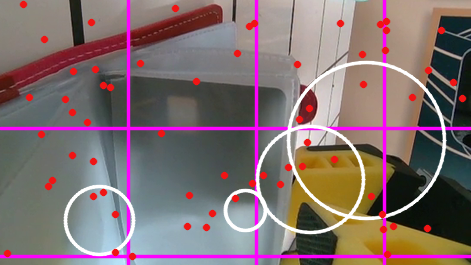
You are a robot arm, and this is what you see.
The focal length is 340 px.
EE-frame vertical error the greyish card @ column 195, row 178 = up: 7 mm
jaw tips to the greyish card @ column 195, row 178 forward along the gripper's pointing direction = 9 mm
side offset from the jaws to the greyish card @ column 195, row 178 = left: 1 mm
